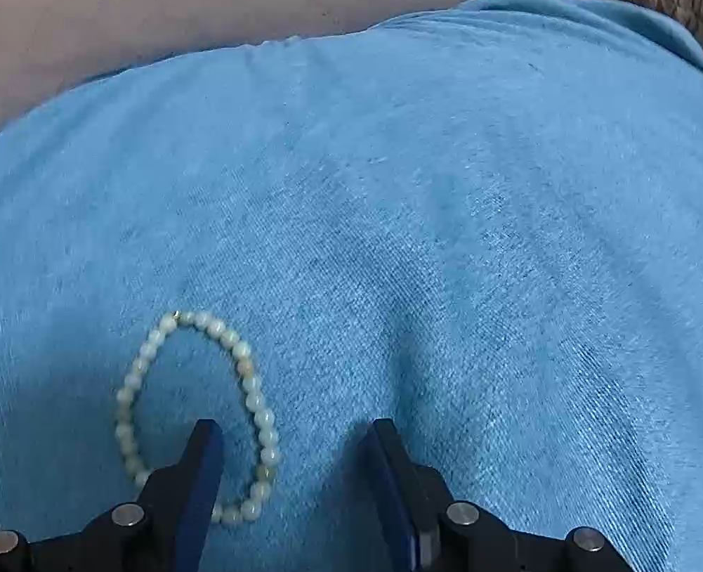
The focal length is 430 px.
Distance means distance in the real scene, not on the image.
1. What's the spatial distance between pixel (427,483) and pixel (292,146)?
roughly 14.7 centimetres
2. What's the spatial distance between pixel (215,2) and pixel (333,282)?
roughly 24.4 centimetres
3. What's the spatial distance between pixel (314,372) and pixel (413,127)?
roughly 13.0 centimetres
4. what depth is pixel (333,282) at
roughly 14.2 centimetres
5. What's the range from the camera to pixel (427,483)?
roughly 8.6 centimetres
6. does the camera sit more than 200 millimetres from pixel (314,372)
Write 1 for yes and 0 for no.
0
